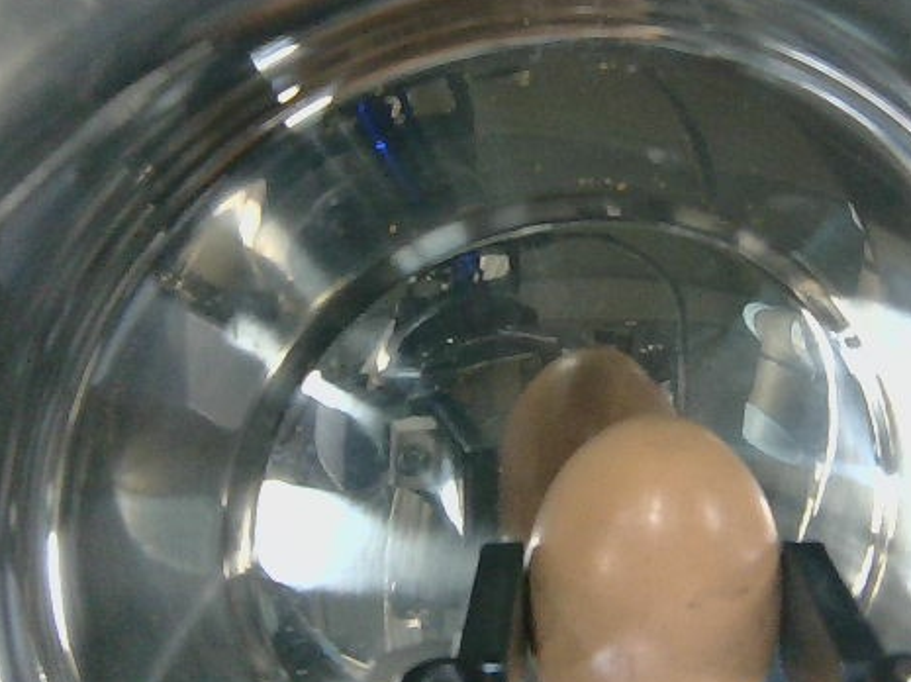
claw tip to the egg at x=651, y=547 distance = 1.2 inches
